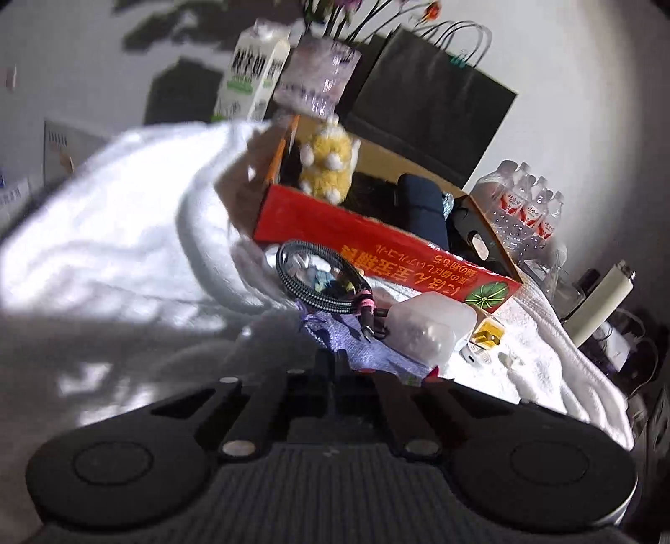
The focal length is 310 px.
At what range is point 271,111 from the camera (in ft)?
1.671

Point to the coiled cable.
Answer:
(322, 271)

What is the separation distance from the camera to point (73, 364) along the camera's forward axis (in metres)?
0.130

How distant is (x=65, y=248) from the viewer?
179 millimetres

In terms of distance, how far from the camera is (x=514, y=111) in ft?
1.673

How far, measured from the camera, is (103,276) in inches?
7.31

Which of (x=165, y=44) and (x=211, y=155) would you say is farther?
(x=165, y=44)

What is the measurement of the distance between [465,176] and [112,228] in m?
0.536

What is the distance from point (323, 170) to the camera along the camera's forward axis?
320 mm

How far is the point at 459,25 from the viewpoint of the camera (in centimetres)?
42.9

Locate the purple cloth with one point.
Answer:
(359, 347)

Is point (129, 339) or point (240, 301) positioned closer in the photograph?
point (129, 339)

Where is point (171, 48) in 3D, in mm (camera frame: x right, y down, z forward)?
(-378, -543, 511)

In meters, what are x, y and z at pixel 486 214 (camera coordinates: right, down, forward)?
(0.348, -0.147, 0.635)

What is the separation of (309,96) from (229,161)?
0.785ft

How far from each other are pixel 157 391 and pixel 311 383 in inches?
3.68

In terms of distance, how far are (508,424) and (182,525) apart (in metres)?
0.073

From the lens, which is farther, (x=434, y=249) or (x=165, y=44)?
(x=165, y=44)

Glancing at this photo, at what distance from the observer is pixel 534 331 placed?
382mm
